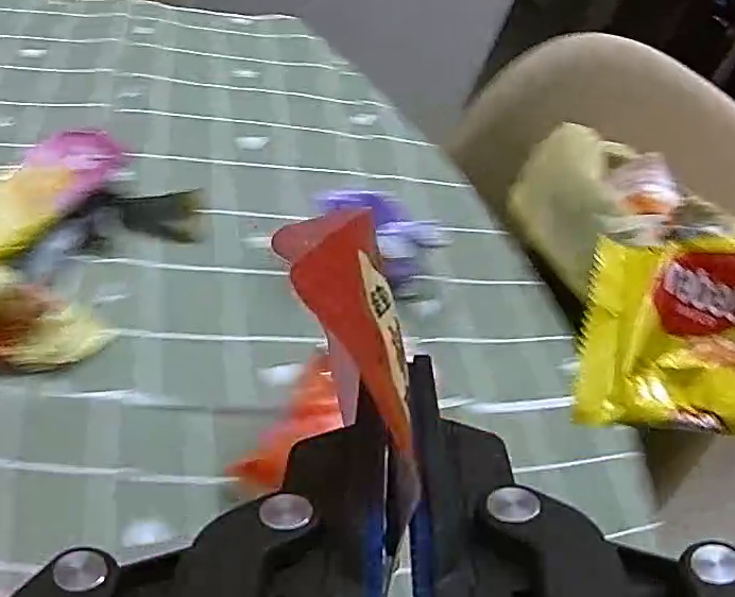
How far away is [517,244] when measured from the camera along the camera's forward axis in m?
0.49

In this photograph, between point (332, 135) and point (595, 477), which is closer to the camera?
point (595, 477)

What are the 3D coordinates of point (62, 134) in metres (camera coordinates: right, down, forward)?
(-0.204, -0.104, 0.391)

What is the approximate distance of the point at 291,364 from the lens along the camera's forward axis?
35.8cm

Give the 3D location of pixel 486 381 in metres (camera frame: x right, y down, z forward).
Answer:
(0.072, 0.051, 0.390)

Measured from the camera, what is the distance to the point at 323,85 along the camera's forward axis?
1.812 ft

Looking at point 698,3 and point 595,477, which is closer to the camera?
point 595,477

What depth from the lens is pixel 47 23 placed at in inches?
19.52

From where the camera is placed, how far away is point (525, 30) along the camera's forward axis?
109.53 inches

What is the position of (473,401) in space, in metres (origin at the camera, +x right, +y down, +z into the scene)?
(0.061, 0.061, 0.377)

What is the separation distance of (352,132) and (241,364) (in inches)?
9.72

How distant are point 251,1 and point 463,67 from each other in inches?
19.76

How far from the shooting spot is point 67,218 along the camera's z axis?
0.35 m

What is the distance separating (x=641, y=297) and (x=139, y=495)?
0.753ft

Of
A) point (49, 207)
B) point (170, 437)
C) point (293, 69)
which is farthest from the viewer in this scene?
point (293, 69)

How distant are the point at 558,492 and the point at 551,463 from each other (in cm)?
2.0

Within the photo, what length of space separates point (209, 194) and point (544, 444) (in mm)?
266

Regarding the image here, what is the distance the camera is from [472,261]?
0.46 meters

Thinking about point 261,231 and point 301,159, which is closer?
point 261,231

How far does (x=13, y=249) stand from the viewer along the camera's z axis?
0.33 metres

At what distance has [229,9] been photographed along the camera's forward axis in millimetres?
1196

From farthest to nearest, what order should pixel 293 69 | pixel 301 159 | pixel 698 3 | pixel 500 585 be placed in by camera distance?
pixel 698 3
pixel 293 69
pixel 301 159
pixel 500 585

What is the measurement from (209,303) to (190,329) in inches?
0.89
